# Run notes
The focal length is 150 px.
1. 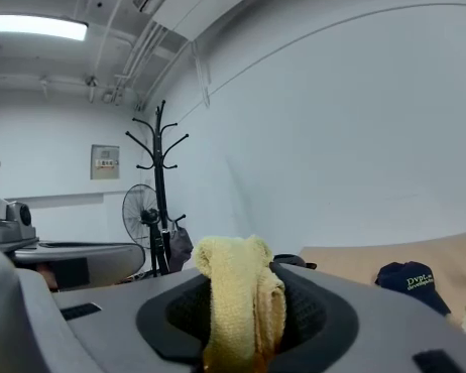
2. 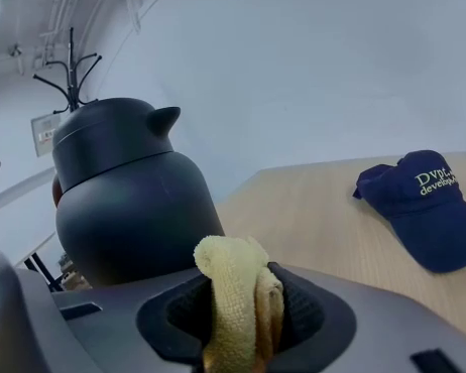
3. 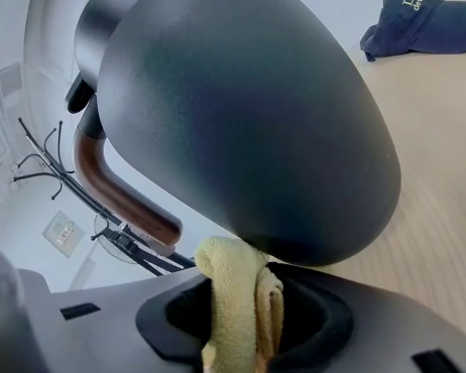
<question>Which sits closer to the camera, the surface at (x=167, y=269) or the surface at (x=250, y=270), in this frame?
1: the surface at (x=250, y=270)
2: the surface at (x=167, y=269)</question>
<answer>1</answer>
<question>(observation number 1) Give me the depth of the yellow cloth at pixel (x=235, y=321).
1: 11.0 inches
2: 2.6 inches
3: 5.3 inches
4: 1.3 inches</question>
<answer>2</answer>
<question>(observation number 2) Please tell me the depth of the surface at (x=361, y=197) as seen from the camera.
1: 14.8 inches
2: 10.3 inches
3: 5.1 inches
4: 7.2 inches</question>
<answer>2</answer>
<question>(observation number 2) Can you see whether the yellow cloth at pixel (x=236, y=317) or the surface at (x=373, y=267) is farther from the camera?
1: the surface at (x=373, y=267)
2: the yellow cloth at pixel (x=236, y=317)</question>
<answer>1</answer>
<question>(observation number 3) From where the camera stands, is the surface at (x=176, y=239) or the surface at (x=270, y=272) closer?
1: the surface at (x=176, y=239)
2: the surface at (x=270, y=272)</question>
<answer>2</answer>
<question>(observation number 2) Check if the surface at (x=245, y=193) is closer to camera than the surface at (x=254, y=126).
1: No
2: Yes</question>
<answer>2</answer>
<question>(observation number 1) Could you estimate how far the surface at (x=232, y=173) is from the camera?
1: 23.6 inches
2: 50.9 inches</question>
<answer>2</answer>
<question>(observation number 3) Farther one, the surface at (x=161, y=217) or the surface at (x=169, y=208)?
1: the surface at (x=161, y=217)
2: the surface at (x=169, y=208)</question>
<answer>2</answer>
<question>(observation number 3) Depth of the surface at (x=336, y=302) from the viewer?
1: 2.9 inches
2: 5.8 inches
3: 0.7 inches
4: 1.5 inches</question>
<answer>4</answer>
